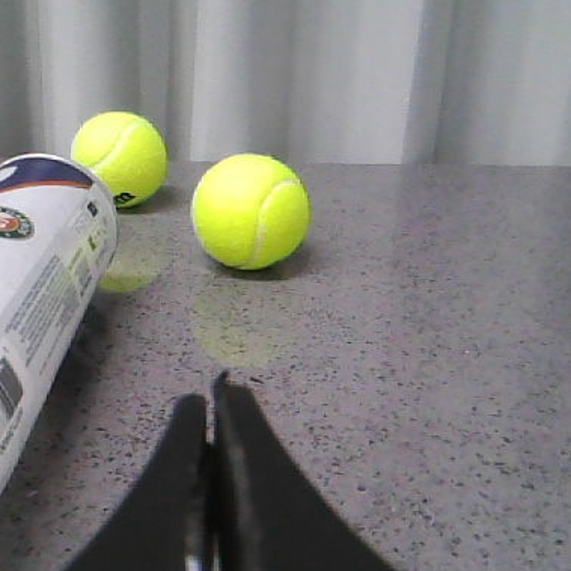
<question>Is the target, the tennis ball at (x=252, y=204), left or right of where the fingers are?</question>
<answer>right</answer>
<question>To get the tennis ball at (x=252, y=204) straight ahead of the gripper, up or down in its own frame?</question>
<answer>down</answer>
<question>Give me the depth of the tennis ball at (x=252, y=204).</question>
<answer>39.9 cm</answer>
